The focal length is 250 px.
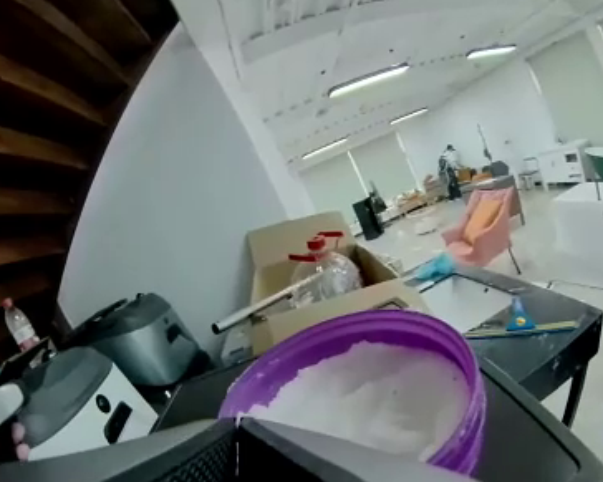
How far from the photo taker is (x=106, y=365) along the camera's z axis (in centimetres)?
51.0

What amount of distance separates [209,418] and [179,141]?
1.447 meters

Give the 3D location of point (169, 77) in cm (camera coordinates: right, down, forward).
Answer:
(-72.1, -103.4, 130.4)

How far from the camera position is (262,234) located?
1.421 metres

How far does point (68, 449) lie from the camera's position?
0.238 metres

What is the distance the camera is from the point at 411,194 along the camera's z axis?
6.418 m

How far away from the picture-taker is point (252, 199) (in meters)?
1.458

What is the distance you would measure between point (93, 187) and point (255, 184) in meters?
1.001

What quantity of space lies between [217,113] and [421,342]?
1577 millimetres

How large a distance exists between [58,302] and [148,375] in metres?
1.102

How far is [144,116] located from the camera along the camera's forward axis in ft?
4.194

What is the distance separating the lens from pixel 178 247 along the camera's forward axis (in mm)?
1370

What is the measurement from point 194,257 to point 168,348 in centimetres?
59.8

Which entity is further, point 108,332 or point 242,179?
point 242,179

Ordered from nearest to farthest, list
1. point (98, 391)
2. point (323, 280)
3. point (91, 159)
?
point (98, 391) < point (323, 280) < point (91, 159)

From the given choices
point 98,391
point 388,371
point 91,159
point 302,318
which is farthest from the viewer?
point 91,159

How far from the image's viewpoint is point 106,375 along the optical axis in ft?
1.564

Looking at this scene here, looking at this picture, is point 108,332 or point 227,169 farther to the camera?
point 227,169

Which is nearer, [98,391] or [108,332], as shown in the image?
[98,391]

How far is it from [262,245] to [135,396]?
3.236ft

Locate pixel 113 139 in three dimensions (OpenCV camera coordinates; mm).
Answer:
(-1070, -670, 1234)

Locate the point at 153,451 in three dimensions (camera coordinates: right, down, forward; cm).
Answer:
(-4.4, 6.4, 5.0)

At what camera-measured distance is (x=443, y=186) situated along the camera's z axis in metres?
5.868
